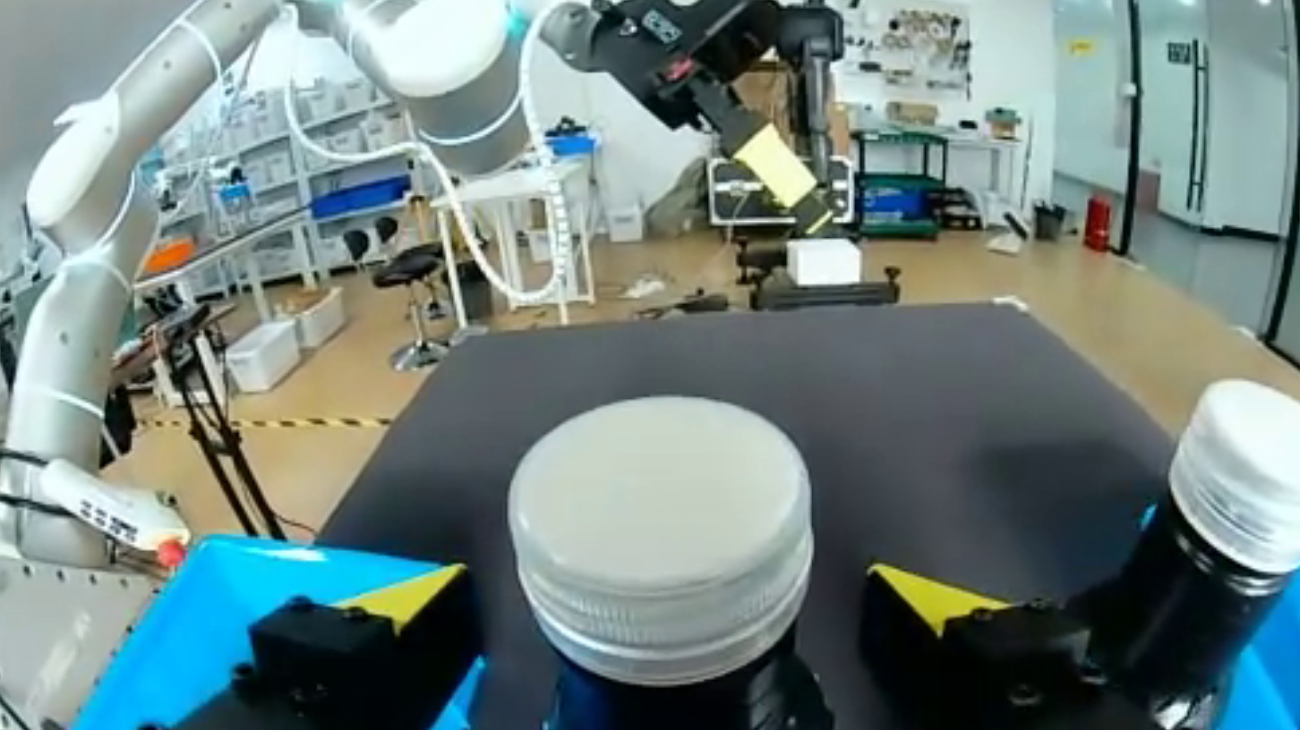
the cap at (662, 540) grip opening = 4.0 centimetres
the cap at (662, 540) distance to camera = 7.0 centimetres
